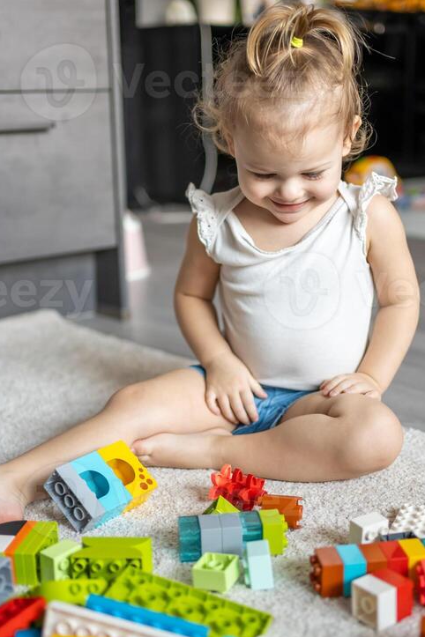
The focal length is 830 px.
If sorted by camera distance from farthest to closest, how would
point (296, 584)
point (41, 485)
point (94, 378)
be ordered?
1. point (94, 378)
2. point (41, 485)
3. point (296, 584)

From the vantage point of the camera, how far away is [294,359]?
1.03 m

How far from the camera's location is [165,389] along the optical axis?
1.01m

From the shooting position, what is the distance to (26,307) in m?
1.77

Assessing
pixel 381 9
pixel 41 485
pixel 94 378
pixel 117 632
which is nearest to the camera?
pixel 117 632

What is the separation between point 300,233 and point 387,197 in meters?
0.12

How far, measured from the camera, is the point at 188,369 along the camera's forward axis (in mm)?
1060

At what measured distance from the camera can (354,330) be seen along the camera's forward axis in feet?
3.43

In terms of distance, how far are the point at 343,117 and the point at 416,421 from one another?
1.50ft

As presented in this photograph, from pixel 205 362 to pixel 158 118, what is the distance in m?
2.43

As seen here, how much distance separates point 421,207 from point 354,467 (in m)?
2.46

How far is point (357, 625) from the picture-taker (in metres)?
0.67

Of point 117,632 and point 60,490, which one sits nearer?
point 117,632

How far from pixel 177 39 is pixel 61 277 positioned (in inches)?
67.5

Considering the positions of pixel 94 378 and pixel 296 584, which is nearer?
pixel 296 584

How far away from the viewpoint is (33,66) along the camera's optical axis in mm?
1579

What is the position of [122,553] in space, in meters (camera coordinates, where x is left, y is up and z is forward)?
(0.08, -0.20, 0.72)

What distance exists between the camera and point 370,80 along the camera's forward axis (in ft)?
12.0

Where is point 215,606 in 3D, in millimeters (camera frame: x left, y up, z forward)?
(-2, -228, 658)

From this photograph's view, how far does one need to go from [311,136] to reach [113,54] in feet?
3.00

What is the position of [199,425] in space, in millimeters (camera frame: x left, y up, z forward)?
(16, -132, 1024)

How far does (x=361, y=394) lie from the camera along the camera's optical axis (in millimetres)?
961

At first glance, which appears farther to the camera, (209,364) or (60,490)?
(209,364)
